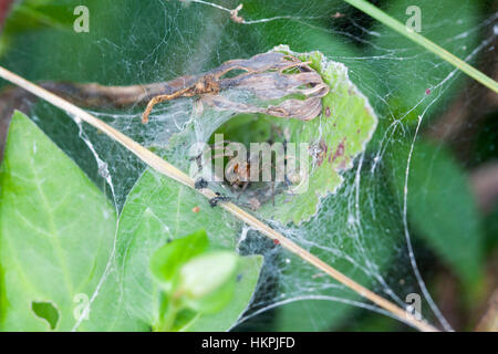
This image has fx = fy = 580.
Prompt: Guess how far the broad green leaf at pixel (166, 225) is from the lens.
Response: Approx. 9.7 centimeters.

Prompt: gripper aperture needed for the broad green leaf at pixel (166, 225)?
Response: Approx. 2.9 centimeters.

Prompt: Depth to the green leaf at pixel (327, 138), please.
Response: Approx. 10.1 centimeters.

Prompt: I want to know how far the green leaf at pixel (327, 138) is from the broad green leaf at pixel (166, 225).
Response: Approx. 3.2 centimeters.

